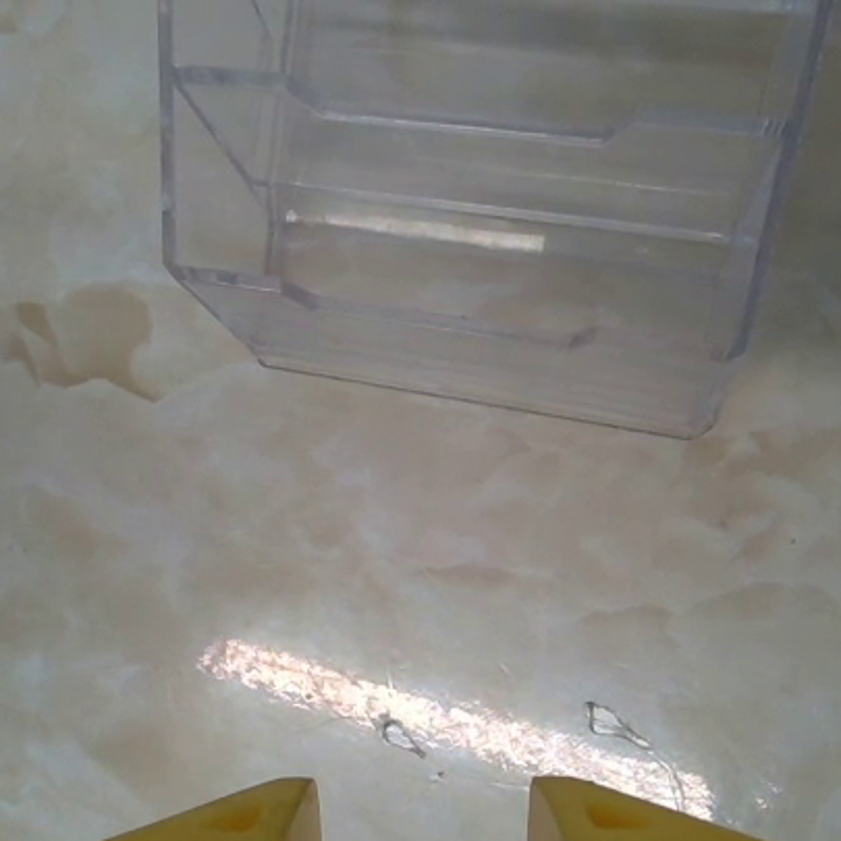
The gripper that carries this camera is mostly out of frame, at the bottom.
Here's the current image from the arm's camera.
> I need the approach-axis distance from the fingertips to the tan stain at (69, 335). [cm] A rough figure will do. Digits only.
14
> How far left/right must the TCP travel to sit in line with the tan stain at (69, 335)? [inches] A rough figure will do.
left 4
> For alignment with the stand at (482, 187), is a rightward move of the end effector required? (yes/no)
yes
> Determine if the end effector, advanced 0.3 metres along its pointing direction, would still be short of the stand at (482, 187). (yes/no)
no
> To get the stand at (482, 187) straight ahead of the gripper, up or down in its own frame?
up
